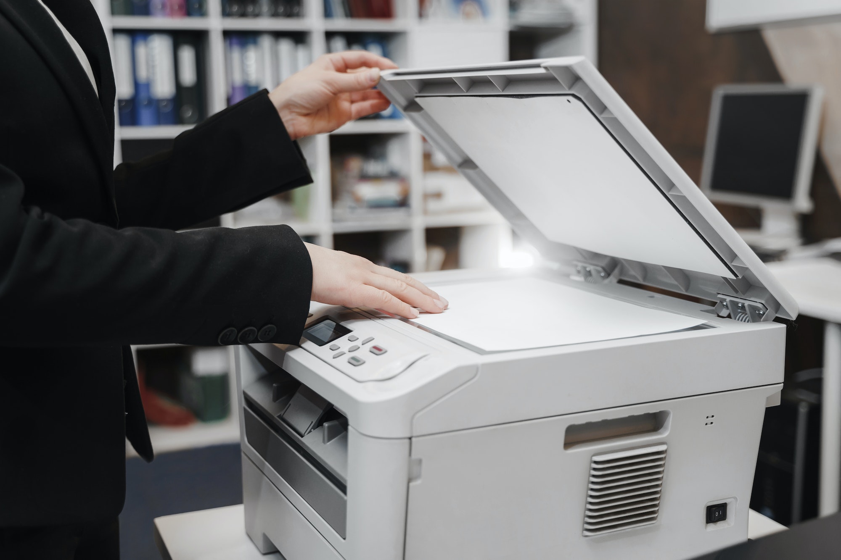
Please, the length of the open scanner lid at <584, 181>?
0.44 m
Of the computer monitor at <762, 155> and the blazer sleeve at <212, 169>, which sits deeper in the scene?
the computer monitor
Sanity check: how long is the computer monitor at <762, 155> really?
0.38 m
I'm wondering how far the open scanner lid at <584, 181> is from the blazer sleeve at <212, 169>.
0.44 m
